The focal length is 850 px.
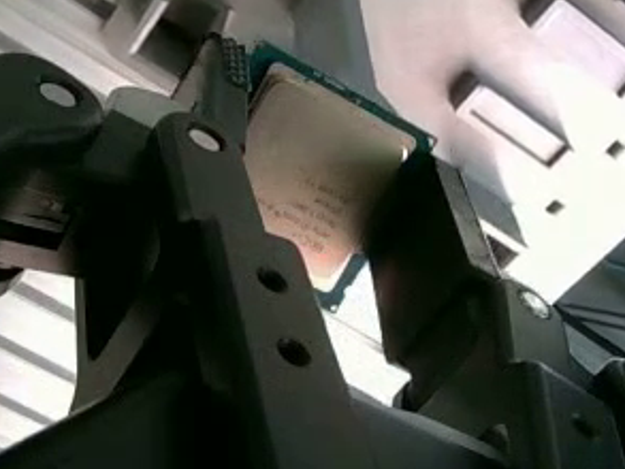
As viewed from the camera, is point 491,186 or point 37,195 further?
point 491,186

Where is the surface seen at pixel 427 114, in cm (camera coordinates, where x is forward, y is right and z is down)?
(38.7, 5.2, -5.5)

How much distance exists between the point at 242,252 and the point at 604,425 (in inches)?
1.85

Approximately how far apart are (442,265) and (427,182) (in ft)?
0.069

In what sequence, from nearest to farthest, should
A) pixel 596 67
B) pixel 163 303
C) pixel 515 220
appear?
pixel 163 303 → pixel 596 67 → pixel 515 220

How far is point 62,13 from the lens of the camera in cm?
36.3

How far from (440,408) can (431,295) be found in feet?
0.073

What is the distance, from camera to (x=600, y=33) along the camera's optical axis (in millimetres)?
356

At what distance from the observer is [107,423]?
74 millimetres

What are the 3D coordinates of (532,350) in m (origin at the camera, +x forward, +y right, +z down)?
(0.113, 0.029, 0.015)

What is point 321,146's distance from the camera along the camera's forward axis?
0.493 feet

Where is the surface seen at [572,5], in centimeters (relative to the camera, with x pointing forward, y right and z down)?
(35.3, 10.8, -9.5)

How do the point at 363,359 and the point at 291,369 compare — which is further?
the point at 363,359

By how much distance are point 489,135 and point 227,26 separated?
0.426ft

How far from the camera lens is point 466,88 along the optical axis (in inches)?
14.88

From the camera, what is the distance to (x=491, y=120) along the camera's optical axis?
1.245 ft

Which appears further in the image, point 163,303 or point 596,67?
point 596,67

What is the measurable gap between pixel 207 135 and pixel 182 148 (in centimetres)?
1.0

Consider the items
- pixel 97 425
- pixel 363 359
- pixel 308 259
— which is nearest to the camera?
pixel 97 425

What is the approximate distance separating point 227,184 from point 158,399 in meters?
0.034

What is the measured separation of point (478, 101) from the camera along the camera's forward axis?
1.220 feet

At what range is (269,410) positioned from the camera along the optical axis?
75 mm

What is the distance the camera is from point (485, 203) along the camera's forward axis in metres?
0.392
